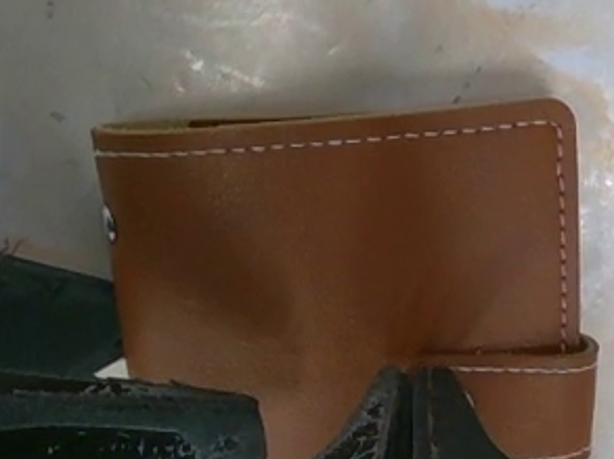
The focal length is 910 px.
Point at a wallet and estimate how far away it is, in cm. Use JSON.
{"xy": [340, 246], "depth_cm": 15.1}
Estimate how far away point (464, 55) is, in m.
0.15
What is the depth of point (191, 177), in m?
0.15
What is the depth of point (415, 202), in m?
0.15
